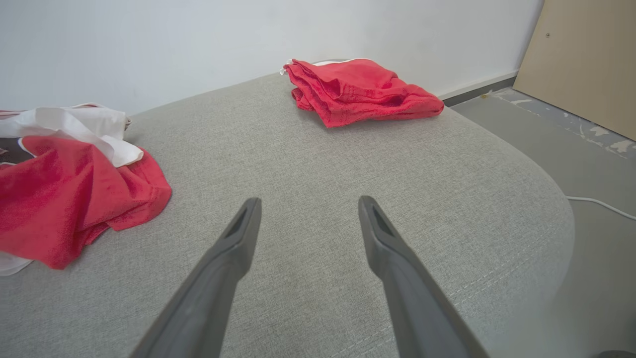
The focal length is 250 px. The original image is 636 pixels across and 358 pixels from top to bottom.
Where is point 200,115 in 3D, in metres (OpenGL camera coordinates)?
(-0.173, 0.122, -0.353)

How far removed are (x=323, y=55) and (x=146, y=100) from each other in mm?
447

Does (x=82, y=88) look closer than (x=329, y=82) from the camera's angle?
No

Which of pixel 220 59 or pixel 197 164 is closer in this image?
pixel 197 164

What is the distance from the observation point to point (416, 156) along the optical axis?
24.6 cm

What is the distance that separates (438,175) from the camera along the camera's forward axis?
8.97 inches

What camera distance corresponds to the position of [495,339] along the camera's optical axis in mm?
172

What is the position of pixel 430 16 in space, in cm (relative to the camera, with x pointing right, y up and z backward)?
(31.4, 50.6, -65.7)

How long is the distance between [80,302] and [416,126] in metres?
0.356

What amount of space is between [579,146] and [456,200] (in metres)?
0.818

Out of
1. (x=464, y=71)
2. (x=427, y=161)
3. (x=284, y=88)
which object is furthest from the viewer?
(x=464, y=71)

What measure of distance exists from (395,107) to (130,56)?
57.8 cm

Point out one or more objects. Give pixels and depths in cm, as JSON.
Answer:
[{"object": "crumpled garment", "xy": [64, 209], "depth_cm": 19.0}, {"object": "grey cushion", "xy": [497, 164], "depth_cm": 23.4}]

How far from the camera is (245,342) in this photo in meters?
0.162

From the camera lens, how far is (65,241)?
0.187 metres

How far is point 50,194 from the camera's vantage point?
19.5 centimetres

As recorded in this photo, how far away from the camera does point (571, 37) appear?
71.6 cm

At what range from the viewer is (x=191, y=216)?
0.221 metres
